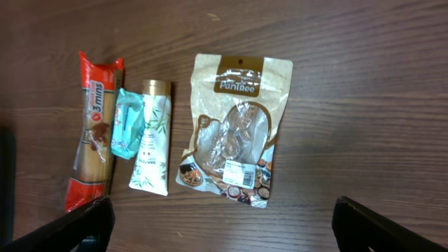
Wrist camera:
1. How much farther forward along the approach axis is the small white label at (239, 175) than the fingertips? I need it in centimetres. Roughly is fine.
22 cm
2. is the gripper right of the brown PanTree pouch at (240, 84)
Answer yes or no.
no
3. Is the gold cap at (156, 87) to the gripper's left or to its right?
left
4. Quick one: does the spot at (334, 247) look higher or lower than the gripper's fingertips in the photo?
lower
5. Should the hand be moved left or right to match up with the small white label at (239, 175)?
right
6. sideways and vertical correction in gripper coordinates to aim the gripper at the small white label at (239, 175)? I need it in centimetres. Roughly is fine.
2 cm to the right, then 14 cm down
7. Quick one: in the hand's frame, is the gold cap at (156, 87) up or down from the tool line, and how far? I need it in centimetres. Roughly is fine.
3 cm down
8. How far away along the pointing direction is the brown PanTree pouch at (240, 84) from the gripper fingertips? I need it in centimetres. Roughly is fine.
27 cm
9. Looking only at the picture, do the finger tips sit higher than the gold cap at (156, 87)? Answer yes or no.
no
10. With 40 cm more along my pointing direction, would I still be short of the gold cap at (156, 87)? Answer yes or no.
no
